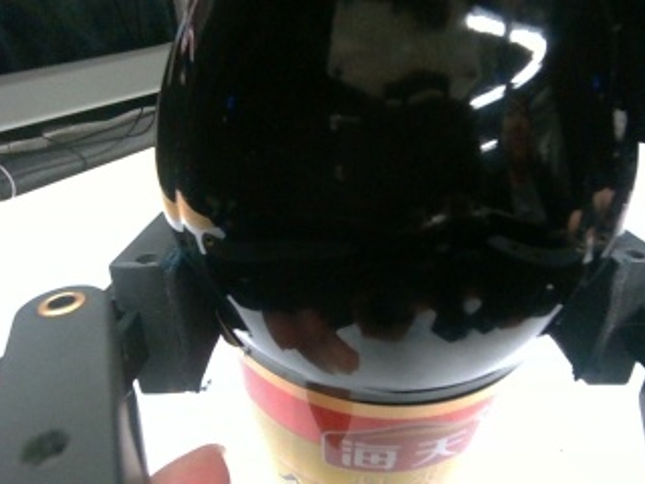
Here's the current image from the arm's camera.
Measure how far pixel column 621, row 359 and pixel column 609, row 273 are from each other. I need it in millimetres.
Just about 20 mm.
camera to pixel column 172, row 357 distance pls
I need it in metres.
Roughly 0.086 m from the viewpoint.
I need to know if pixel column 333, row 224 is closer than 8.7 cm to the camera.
yes
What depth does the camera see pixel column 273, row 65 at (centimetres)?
Close to 5.5 cm.
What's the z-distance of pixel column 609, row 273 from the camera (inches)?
I'd say 3.1 in.
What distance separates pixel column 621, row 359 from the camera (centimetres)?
Its depth is about 8.4 cm.
